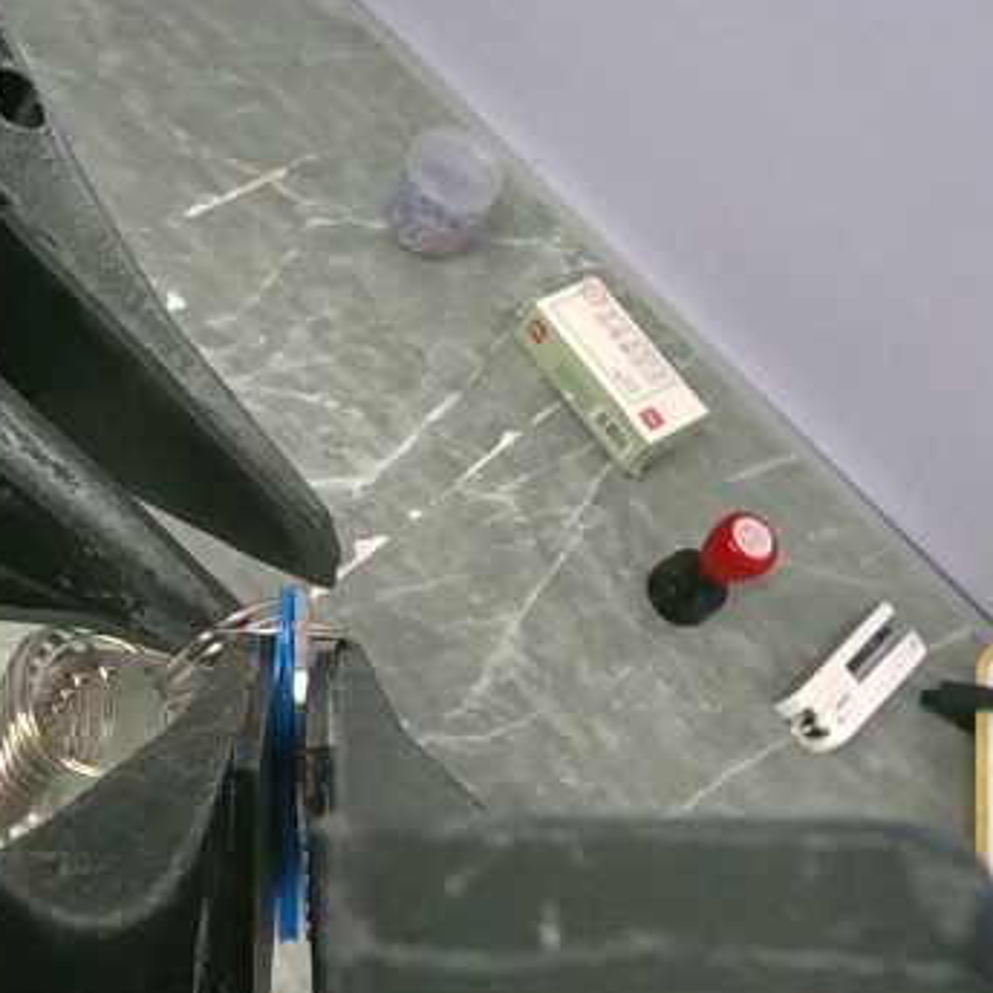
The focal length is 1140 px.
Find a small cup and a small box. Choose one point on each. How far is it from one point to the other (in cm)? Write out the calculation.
Small cup: at (448, 186), depth: about 67.5 cm
Small box: at (616, 373), depth: about 66.1 cm
Difference in the image plane: about 14.9 cm
Depth difference = 67.5 - 66.1 = 1.4 cm
Total distance = sqrt(difference in the image plane^2 + depth difference^2) = sqrt(14.9^2 + 1.4^2) = 15.0 cm
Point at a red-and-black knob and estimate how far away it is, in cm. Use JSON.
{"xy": [711, 564], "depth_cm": 59.9}
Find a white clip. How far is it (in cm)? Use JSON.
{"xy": [850, 668], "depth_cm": 62.6}
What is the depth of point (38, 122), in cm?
16.8
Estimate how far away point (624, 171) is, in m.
0.74
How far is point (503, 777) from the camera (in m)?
0.57
